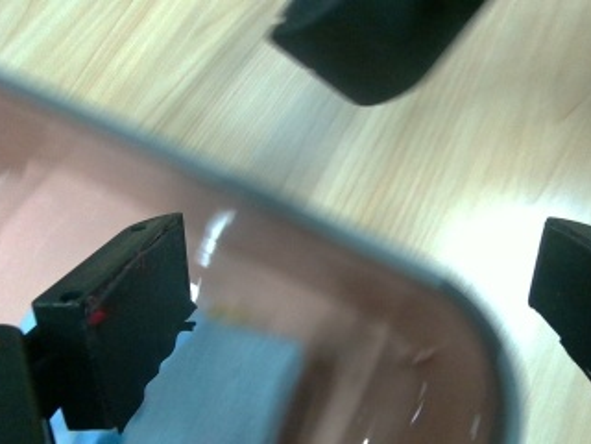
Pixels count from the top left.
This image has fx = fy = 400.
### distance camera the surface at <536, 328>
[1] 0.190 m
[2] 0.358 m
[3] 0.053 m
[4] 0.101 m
1

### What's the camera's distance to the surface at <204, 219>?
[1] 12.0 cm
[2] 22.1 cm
2

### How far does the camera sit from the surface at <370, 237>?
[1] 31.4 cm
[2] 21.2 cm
2

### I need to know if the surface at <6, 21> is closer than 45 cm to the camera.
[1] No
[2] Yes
2

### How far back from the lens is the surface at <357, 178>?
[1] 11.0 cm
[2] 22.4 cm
2

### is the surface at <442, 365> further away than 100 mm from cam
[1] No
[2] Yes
2

